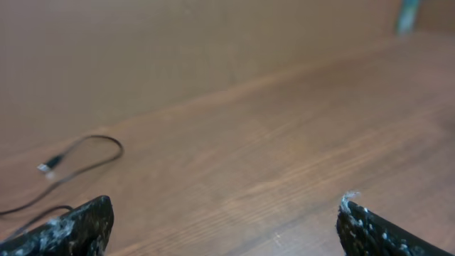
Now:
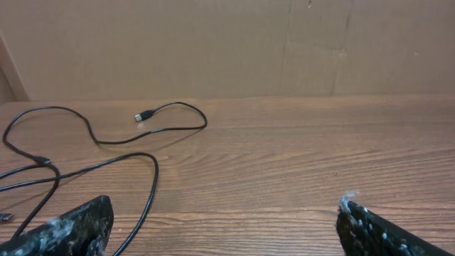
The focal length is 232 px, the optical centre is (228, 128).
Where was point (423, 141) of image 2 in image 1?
[309, 106]
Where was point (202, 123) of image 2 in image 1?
[118, 151]
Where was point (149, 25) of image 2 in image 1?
[21, 66]
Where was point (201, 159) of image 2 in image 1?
[124, 190]
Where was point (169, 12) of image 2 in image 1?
[40, 47]
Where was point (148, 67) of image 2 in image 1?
[39, 110]
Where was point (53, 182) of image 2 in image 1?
out of view
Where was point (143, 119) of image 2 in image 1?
[51, 168]
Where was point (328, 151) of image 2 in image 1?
[238, 141]
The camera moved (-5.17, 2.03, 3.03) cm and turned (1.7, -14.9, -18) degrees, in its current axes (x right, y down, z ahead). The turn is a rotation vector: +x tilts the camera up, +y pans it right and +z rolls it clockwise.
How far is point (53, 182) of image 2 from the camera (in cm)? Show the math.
In image 1: out of view, so can't triangulate
Estimated depth ≈ 34.2 cm
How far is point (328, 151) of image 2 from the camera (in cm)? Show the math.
In image 1: (238, 141)
Lens distortion: small
Corrected for the turn = (238, 141) rotated by (-1.7, 14.9, 18) degrees = (294, 161)
Disparity in x = 294 - 328 = -34 px
Pixels from centre = 294 - 228 = 66 px
Depth = (focal length × move right - pixels from centre × move ahead) / disparity = (232 × (-5.17) - 66 × 3.03) / (-34) = (-1199.44 - 199.98) / (-34) = -1399.42 / (-34) = 41.2 cm
